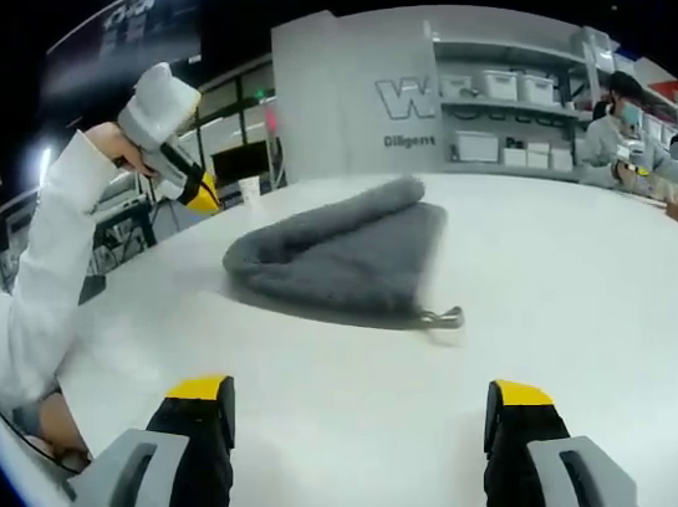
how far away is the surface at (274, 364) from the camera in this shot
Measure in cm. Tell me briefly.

From the lens, the surface at (274, 364) is about 16.8 cm away.

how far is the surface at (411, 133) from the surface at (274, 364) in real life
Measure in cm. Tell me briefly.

A string stretched from the surface at (274, 364) to the surface at (411, 133) would measure 274.0 cm.

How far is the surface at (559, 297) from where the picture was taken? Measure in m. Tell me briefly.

The z-distance from the camera to the surface at (559, 297) is 0.178 m.

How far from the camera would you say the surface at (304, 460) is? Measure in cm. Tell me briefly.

The distance between the lens and the surface at (304, 460) is 9.9 cm.

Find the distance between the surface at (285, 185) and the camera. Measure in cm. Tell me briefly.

In camera coordinates, the surface at (285, 185) has a depth of 284.4 cm.

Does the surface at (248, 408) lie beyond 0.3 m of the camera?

no

